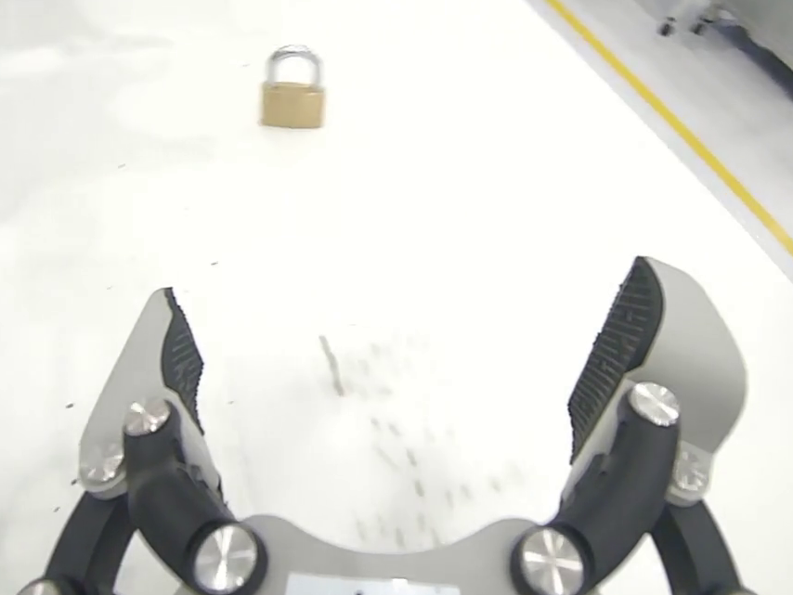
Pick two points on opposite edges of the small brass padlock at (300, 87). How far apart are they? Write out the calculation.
True size ≈ 4.3 cm
Opposite edges: (261, 87), (324, 87)
Size in the image = 324 - 261 = 63 px
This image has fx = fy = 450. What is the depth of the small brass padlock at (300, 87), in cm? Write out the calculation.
Distance = focal length * true size / size in the image = 450 * 4.3 / 63 = 30.7 cm
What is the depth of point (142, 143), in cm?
28.8
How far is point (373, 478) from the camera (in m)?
0.21
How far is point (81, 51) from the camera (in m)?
0.32
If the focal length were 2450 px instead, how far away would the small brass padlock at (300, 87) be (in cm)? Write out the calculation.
Distance = focal length * true size / size in the image = 2450 * 4.3 / 63 = 167.2 cm
